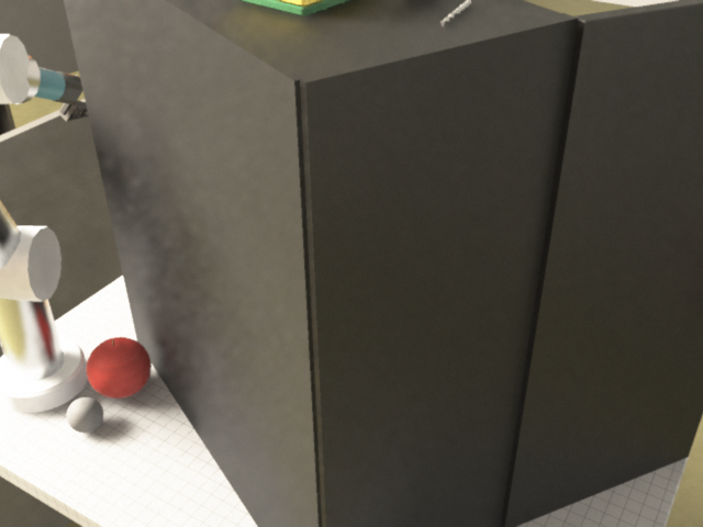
[request] For the ball located at (85,415) and the surface at (244,358), how much farther from the camera is the first?
[reply] 24.7 cm
[request] How far is the surface at (483,468) from me, looking through this camera?
[reply] 75.3 cm
[request] So how far away from us is the surface at (151,331) in this picture?
[reply] 99.5 cm
